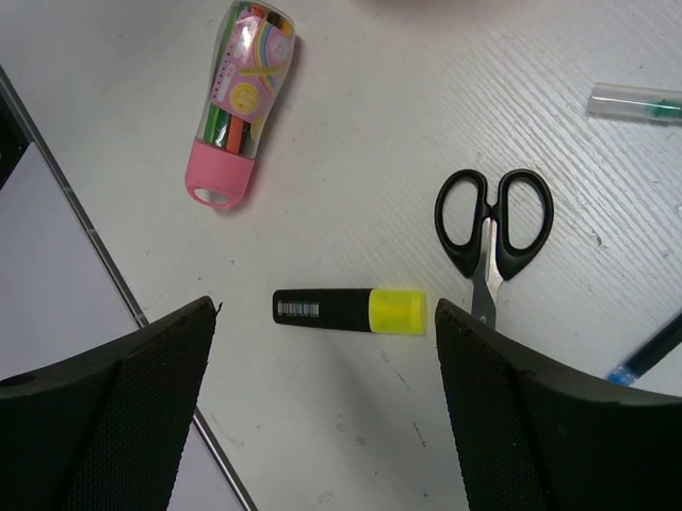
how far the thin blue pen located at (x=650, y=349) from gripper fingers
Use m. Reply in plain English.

The thin blue pen located at (x=650, y=349) is located 0.176 m from the end effector's fingertips.

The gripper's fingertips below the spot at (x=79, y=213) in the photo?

Yes.

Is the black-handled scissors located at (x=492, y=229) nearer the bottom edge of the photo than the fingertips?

No.

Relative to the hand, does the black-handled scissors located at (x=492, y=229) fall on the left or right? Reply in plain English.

To line up with the black-handled scissors located at (x=492, y=229), the gripper must shift right.

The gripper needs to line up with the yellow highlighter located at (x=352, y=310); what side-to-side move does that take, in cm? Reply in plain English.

I need to move sideways to line up with the yellow highlighter located at (x=352, y=310), and the move is 1.3 cm right.

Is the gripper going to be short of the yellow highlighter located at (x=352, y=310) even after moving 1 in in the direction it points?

yes

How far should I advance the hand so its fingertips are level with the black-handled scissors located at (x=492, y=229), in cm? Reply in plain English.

Along the gripper's pointing direction, the black-handled scissors located at (x=492, y=229) lies ahead of the fingertips by 8.4 cm.

